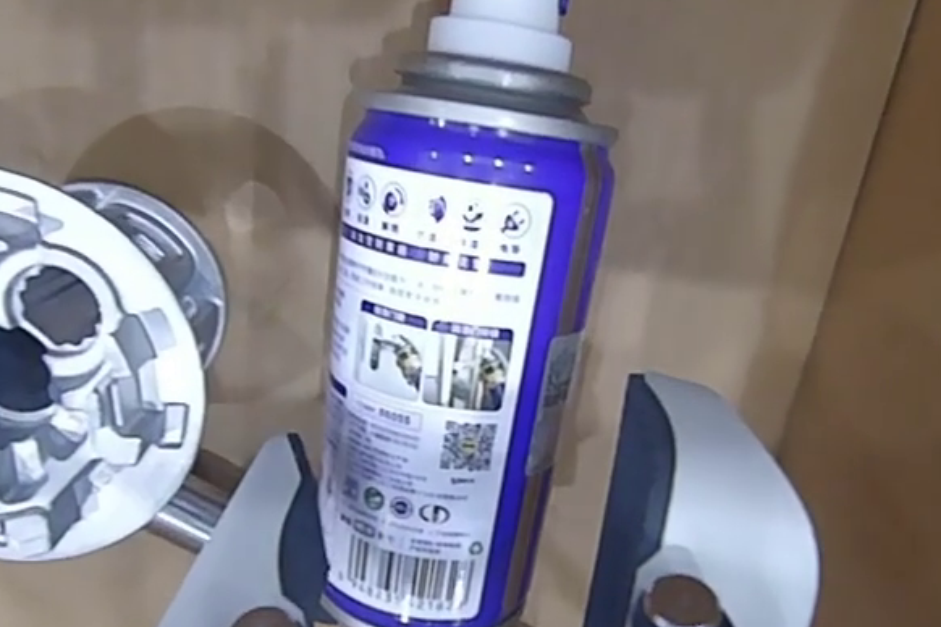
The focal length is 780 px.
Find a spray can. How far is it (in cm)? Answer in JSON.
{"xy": [477, 173], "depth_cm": 10.8}
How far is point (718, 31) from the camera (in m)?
0.15
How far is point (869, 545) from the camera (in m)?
0.16
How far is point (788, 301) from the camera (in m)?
0.17
